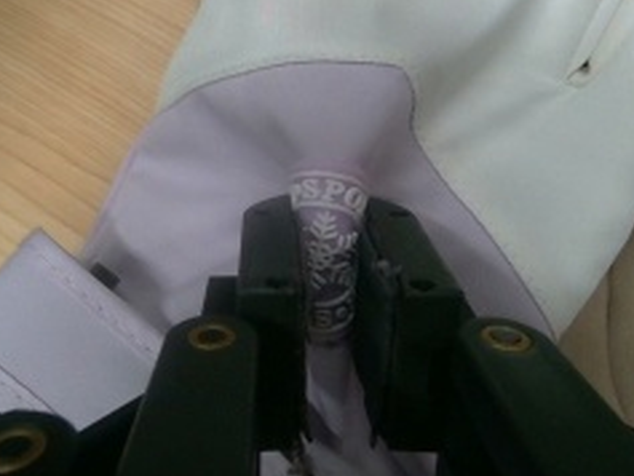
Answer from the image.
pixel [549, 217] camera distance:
120 millimetres
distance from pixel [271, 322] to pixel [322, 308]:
22 millimetres
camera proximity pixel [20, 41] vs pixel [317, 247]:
pixel [317, 247]
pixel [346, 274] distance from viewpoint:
95 millimetres
